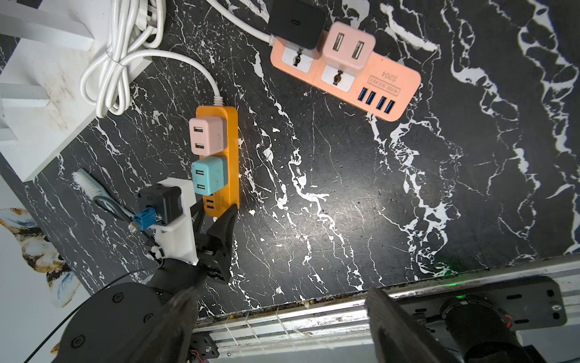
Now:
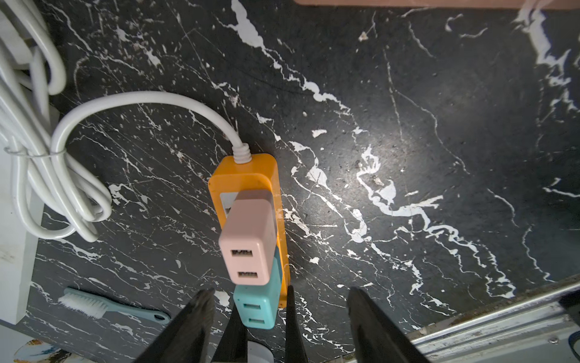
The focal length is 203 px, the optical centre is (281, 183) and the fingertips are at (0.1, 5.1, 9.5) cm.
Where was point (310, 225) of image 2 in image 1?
[256, 184]
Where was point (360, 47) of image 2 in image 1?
[303, 98]
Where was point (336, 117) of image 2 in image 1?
[285, 126]
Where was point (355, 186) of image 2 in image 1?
[286, 169]
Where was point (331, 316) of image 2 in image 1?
[250, 265]
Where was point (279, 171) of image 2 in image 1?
[249, 141]
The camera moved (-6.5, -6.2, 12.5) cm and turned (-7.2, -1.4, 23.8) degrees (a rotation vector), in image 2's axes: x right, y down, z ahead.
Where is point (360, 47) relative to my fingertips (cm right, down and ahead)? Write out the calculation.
Same point in image 1: (303, 98)
Lens distortion: small
Corrected for the turn = (303, 98) rotated by (7.2, 1.4, -23.8) degrees = (265, 64)
Parallax in x = 265 - 360 = -95 px
Pixels from centre = 265 - 281 = -16 px
Depth = (focal length × move right - pixels from centre × move ahead) / parallax = (203 × (-6.5) - (-16) × 12.5) / (-95) = (-1319.5 - (-200)) / (-95) = -1119.5 / (-95) = 11.8 cm
Right of the camera ≈ 4.6 cm
Down from the camera ≈ -7.4 cm
From the fingertips = (right, down, depth) - fingertips = (4.6, -7.4, 11.8) - (0.1, 5.1, 9.5) = (4.5, -12.5, 2.3) cm
Would closing now pinch that exact spot? no
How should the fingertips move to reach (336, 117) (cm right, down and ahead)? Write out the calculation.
Same point in image 1: (285, 126)
Lens distortion: small
Corrected for the turn = (285, 126) rotated by (7.2, 1.4, -23.8) degrees = (260, 101)
Parallax in x = 260 - 336 = -76 px
Pixels from centre = 260 - 281 = -21 px
Depth = (focal length × move right - pixels from centre × move ahead) / parallax = (203 × (-6.5) - (-21) × 12.5) / (-76) = (-1319.5 - (-262.5)) / (-76) = -1057 / (-76) = 13.9 cm
Right of the camera ≈ 3.8 cm
Down from the camera ≈ -4.2 cm
From the fingertips = (right, down, depth) - fingertips = (3.8, -4.2, 13.9) - (0.1, 5.1, 9.5) = (3.7, -9.3, 4.4) cm
Would closing now pinch that exact spot? no
